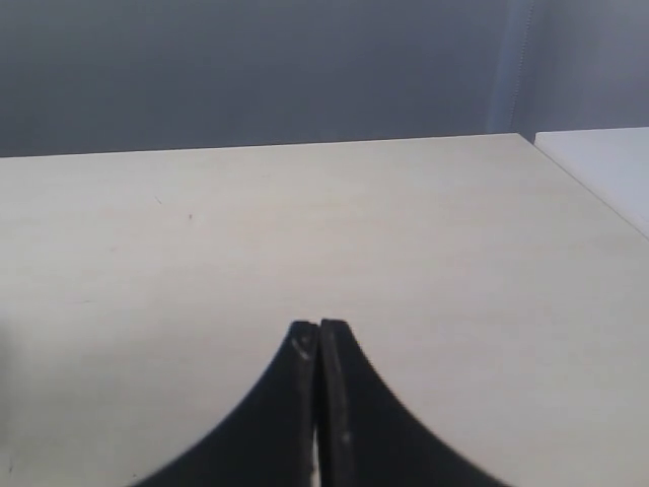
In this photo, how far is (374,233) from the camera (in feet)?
1.53

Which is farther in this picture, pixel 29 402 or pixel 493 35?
pixel 493 35

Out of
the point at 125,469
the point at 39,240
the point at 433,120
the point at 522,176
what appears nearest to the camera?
the point at 125,469

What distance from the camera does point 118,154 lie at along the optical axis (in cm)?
61.3

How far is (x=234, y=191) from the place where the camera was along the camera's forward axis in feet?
1.75

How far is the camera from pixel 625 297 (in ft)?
1.28

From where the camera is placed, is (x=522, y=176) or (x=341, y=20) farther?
(x=341, y=20)

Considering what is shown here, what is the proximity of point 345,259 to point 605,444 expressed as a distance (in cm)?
22.5

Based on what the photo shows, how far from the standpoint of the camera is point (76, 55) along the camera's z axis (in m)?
0.82

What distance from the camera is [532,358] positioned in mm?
338

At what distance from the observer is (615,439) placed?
28.9 cm

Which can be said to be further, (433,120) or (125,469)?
(433,120)

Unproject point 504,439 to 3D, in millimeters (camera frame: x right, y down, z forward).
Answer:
(103, 123, 288)

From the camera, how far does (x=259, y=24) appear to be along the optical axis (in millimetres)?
829

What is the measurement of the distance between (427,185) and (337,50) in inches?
16.80

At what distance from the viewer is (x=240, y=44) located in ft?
2.75

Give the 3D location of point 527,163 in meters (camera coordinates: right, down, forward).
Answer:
(0.237, -0.069, 0.582)

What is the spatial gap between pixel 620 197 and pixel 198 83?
2.189ft

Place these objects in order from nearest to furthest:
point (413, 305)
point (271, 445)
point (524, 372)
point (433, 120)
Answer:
1. point (271, 445)
2. point (524, 372)
3. point (413, 305)
4. point (433, 120)

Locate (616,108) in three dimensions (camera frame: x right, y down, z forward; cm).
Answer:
(50.3, -19.8, 86.7)

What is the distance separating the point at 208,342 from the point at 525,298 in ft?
0.79

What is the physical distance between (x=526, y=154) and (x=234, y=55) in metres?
0.51

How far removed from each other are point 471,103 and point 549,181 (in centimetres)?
45.0
